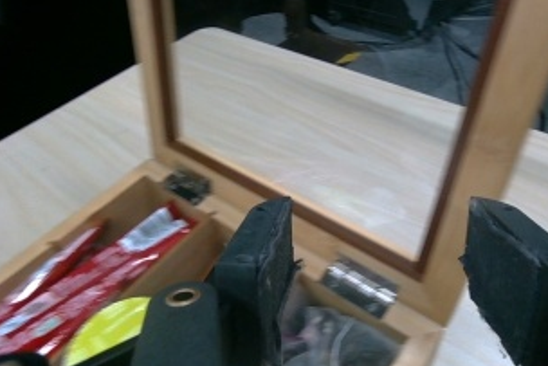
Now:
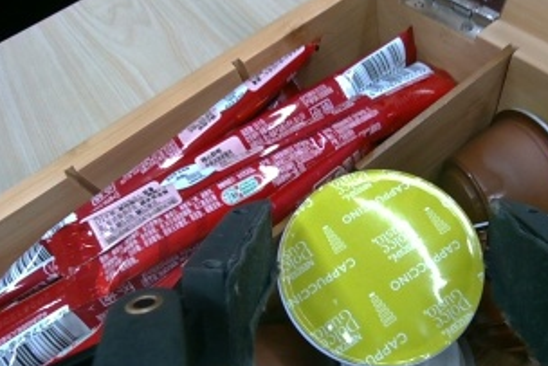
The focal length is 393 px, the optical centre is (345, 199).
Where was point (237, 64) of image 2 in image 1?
[51, 243]
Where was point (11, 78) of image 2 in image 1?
out of view
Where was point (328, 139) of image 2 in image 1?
[108, 283]
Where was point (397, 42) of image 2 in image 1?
[161, 211]
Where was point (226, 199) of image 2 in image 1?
[36, 334]
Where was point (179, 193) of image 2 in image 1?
[2, 337]
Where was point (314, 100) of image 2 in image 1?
[103, 258]
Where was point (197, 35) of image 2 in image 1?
[43, 200]
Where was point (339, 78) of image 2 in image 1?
[120, 241]
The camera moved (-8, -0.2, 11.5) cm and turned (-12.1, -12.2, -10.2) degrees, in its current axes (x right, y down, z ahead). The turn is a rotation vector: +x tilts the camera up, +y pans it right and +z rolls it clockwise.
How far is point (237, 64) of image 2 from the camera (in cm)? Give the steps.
In image 1: (51, 243)
Lens distortion: small
With the camera's turn undone = (51, 243) rotated by (12.1, 12.2, 10.2) degrees = (167, 119)
Parallax in x = 167 - 237 = -70 px
Pixels from centre = 167 - 345 = -178 px
Depth = (focal length * move right - pixels from centre * move ahead) / parallax = (393 * (-8) - (-178) * 11.5) / (-70) = (-3144 - (-2047)) / (-70) = -1097 / (-70) = 15.7 cm
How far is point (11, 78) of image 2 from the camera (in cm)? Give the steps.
In image 1: out of view, so can't triangulate
Depth by eye ≈ 29.3 cm
